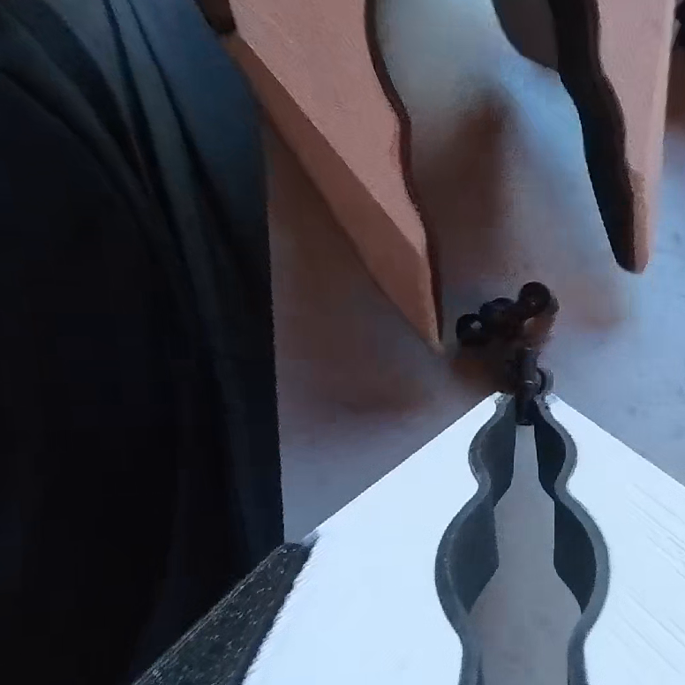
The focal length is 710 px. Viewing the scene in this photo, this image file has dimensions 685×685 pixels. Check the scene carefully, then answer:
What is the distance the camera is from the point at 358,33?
0.428 feet

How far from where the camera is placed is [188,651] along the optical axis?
0.08 m

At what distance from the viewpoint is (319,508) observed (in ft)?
0.54

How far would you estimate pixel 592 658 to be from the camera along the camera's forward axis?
0.07m

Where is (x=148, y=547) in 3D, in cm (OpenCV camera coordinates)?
(-5.3, 6.2, 22.1)

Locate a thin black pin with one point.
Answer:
(524, 383)

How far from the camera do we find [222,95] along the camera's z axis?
0.32 meters

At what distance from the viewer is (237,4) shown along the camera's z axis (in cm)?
12.8

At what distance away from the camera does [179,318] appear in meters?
0.26

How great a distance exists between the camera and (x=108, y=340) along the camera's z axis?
0.753ft
